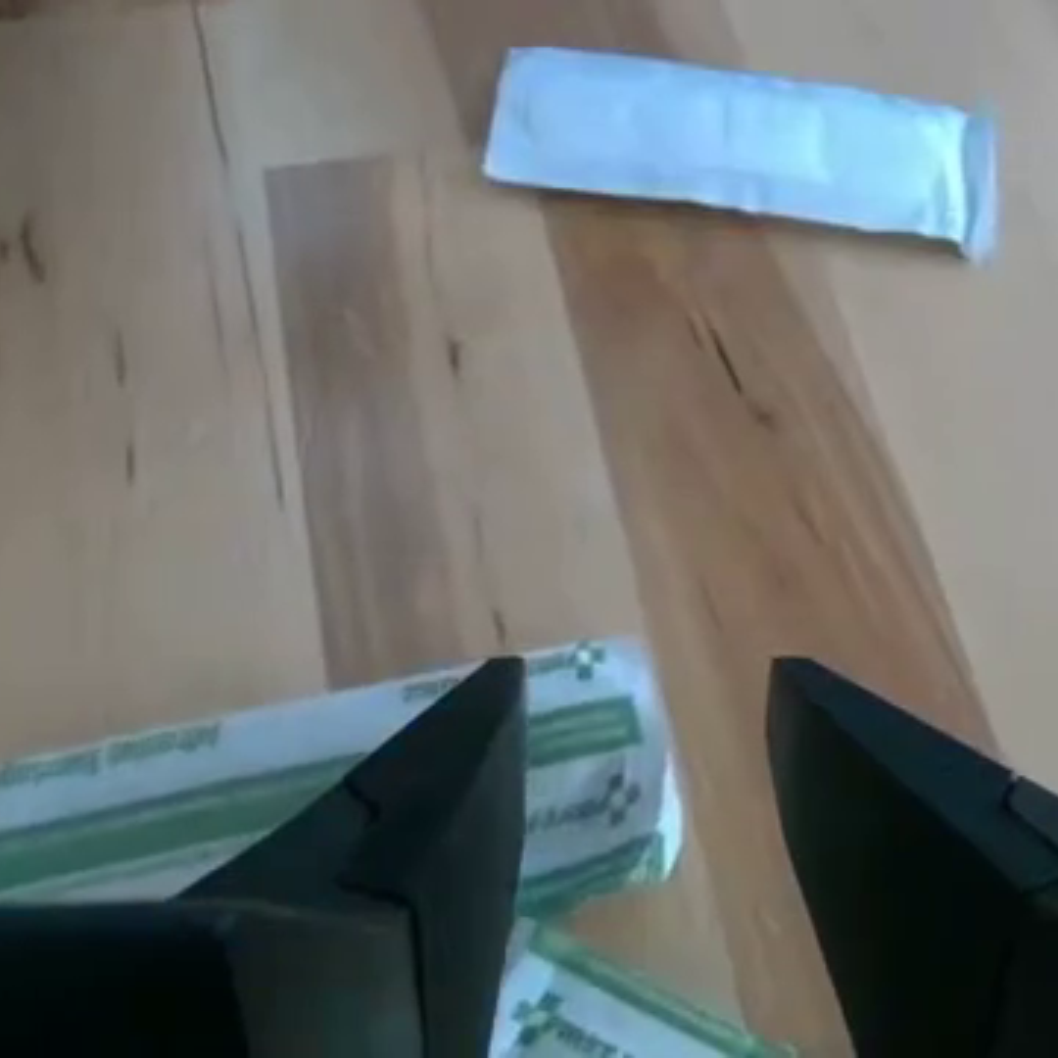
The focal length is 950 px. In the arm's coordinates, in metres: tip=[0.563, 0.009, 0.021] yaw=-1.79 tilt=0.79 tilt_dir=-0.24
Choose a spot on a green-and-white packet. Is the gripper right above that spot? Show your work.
Green-and-white packet: at (216, 809)
Spot straight below the gripper: (648, 729)
Gap right in the picture: about -0.056 m
Gap up in the picture: about -0.011 m
Picture right, in the arm's axes = (cos(yaw), sin(yaw)) = (cos(-1.79), sin(-1.79)) = (-0.217, -0.976)
Picture up, in the arm's axes = (-sin(yaw), cos(yaw)) = (0.976, -0.217)
Move = gap right * picture right + gap up * picture up = -0.056 * (-0.217, -0.976) + (-0.011) * (0.976, -0.217) = (0.001, 0.057) m
New position = tip + move = (0.563, 0.009) + (0.001, 0.057) = (0.564, 0.066) m
Length of the move = sqrt(0.001^2 + 0.057^2) = 0.057 m
Lined up (within 0.02 m)? 0.057 >= 0.02, so no
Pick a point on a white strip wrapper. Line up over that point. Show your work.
White strip wrapper: at (742, 145)
Spot straight below the gripper: (648, 729)
Gap right in the picture: about 0.018 m
Gap up in the picture: about 0.101 m
Picture right, in the arm's axes = (cos(yaw), sin(yaw)) = (cos(-1.79), sin(-1.79)) = (-0.217, -0.976)
Picture up, in the arm's axes = (-sin(yaw), cos(yaw)) = (0.976, -0.217)
Move = gap right * picture right + gap up * picture up = 0.018 * (-0.217, -0.976) + 0.101 * (0.976, -0.217) = (0.095, -0.039) m
New position = tip + move = (0.563, 0.009) + (0.095, -0.039) = (0.658, -0.030) m
Length of the move = sqrt(0.095^2 + (-0.039)^2) = 0.103 m
Already lined up (within 0.02 m)? 0.103 >= 0.02, so no
